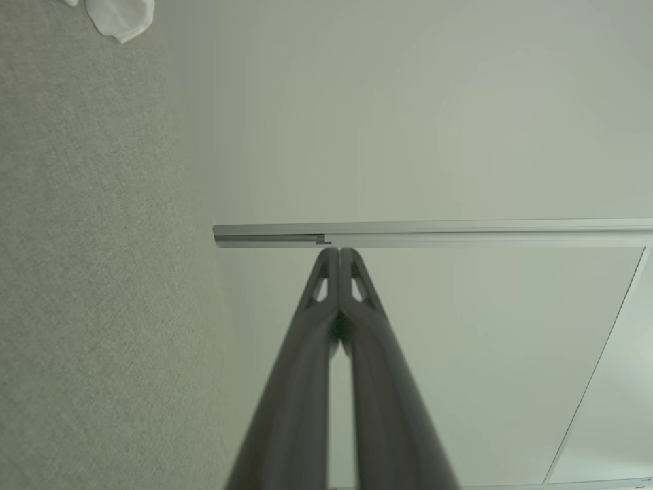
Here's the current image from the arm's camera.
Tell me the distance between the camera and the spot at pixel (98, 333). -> Looks like 8.3 inches.
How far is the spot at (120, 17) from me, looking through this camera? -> That's 9.2 inches.
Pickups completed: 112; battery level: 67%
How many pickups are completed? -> 112 pickups
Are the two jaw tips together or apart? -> The tips are together, so the jaws look closed.
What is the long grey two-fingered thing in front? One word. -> Gripper
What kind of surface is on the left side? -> It is a plain, greyish, carpet-like surface.
